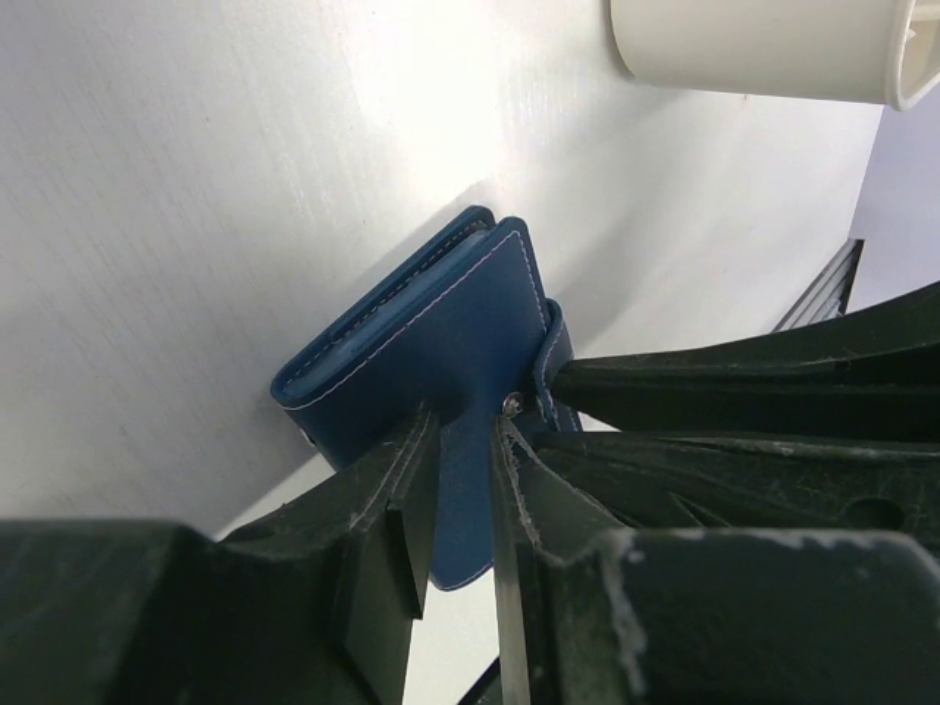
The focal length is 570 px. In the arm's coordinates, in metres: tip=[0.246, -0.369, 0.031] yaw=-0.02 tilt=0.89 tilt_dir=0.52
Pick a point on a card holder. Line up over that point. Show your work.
Card holder: at (458, 334)
Where the gripper would land: (434, 403)
Offset right in the image ~ 0.009 m
Offset up in the image ~ 0.017 m
Image right, in the arm's axes = (cos(yaw), sin(yaw)) = (cos(-0.02), sin(-0.02)) = (1.000, -0.020)
Image up, in the arm's axes = (-sin(yaw), cos(yaw)) = (0.020, 1.000)
Move = offset right * image right + offset up * image up = 0.009 * (1.000, -0.020) + 0.017 * (0.020, 1.000) = (0.009, 0.017) m
Target = tip + move = (0.246, -0.369) + (0.009, 0.017) = (0.255, -0.352) m
Distance to move = sqrt(0.009**2 + 0.017**2) = 0.019 m
Lined up already (within 0.02 m)? 0.019 < 0.02, so yes
